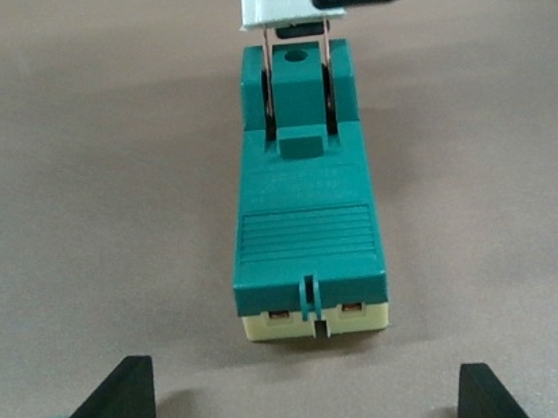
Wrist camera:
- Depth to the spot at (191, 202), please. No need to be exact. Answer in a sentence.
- Along the camera's viewing axis, the spot at (191, 202) is 22 cm out.
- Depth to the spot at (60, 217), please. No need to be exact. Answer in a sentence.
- From the viewpoint of this photo, the spot at (60, 217) is 22 cm away.
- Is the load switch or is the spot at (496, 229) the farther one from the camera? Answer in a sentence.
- Comparing how far the load switch and the spot at (496, 229) are from the camera, the farther is the spot at (496, 229).
